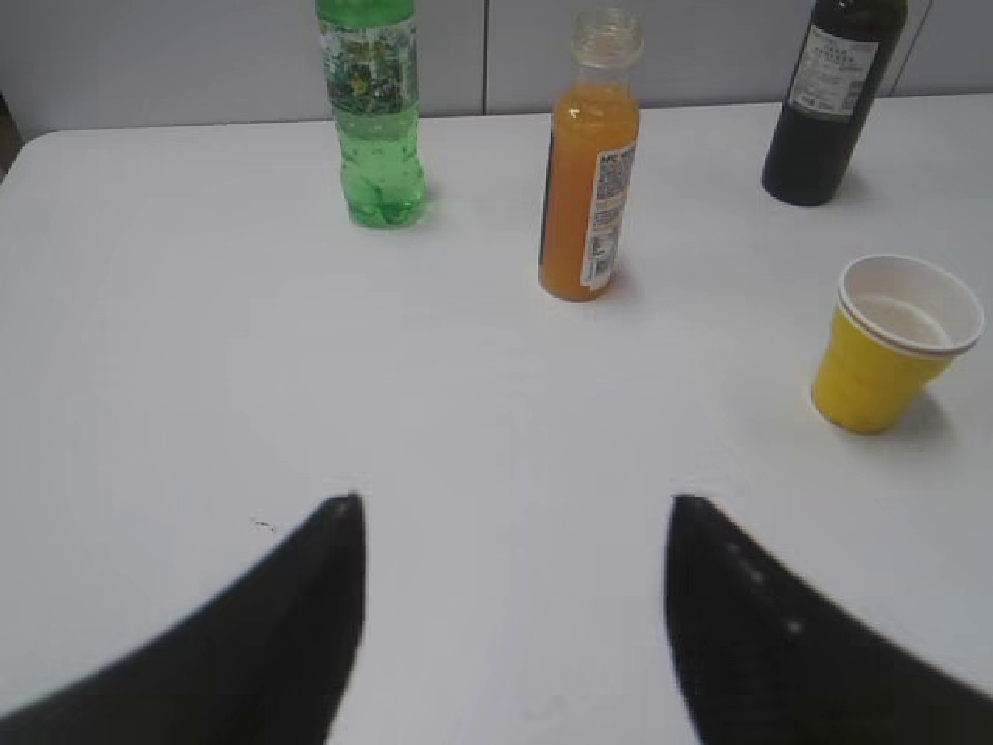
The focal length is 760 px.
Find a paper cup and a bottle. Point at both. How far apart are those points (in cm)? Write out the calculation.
Paper cup: pixel (908, 317), depth ≈ 42.6 cm
Bottle: pixel (854, 34), depth ≈ 50.7 cm
Offset across the image ≈ 19.0 cm
Depth offset = 50.7 − 42.6 = 8.1 cm
Distance = √(offset across the image² + depth offset²) = √(19.0² + 8.1²) = 20.7 cm
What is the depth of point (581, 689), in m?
0.34
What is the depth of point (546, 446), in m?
0.44
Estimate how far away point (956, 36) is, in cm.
72.8
